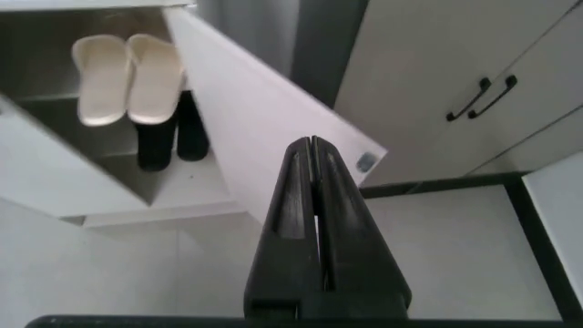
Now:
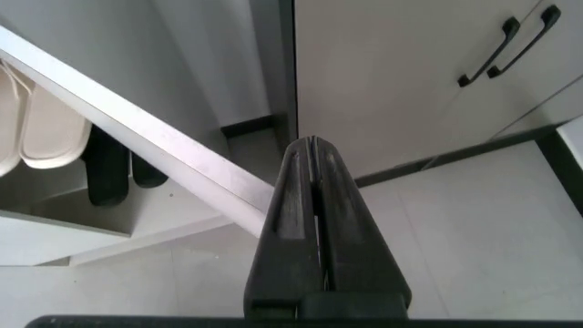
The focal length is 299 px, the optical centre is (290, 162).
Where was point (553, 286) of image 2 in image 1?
[503, 311]
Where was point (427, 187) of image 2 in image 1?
[409, 209]
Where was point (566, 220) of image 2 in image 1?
[521, 256]
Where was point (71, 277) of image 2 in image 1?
[82, 238]
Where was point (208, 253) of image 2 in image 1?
[209, 236]
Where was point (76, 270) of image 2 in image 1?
[87, 232]
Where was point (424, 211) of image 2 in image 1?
[404, 230]
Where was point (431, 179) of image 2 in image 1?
[413, 203]
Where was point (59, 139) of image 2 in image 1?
[158, 104]
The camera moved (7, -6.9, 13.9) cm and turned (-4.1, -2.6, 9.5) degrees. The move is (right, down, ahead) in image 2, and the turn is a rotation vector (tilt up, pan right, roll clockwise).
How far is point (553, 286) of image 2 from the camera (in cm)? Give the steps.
Same point in image 1: (503, 311)
Lens distortion: small
Without the rotation = (503, 311) rotated by (4.1, 2.6, -9.5) degrees = (538, 252)
Disparity in y = 252 - 286 = -34 px
Pixels from centre = 252 - 162 = 90 px
Depth = (focal length · move down - pixels from centre · move ahead) / disparity = (299 · (-6.9) - 90 · 13.9) / (-34) = (-2063.1 - 1251) / (-34) = -3314.1 / (-34) = 97.5 cm
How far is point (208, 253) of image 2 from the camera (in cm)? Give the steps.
Same point in image 1: (209, 236)
Lens distortion: small
Without the rotation = (209, 236) rotated by (4.1, 2.6, -9.5) degrees = (236, 224)
Disparity in y = 224 - 253 = -29 px
Pixels from centre = 224 - 162 = 62 px
Depth = (focal length · move down - pixels from centre · move ahead) / disparity = (299 · (-6.9) - 62 · 13.9) / (-29) = (-2063.1 - 861.8) / (-29) = -2924.9 / (-29) = 100.9 cm
